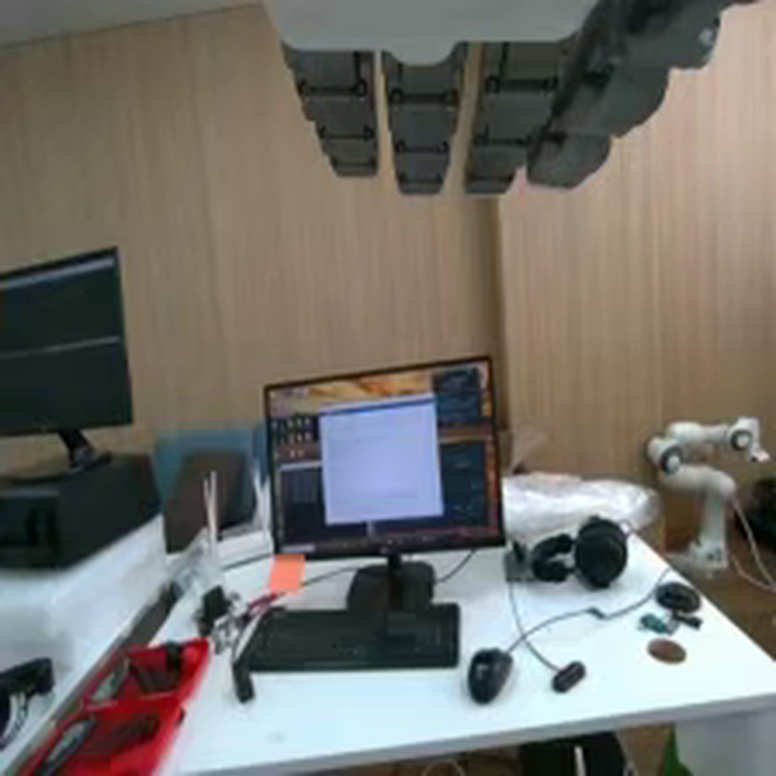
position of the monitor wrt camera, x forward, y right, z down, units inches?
(42.3, 0.3, 5.1)
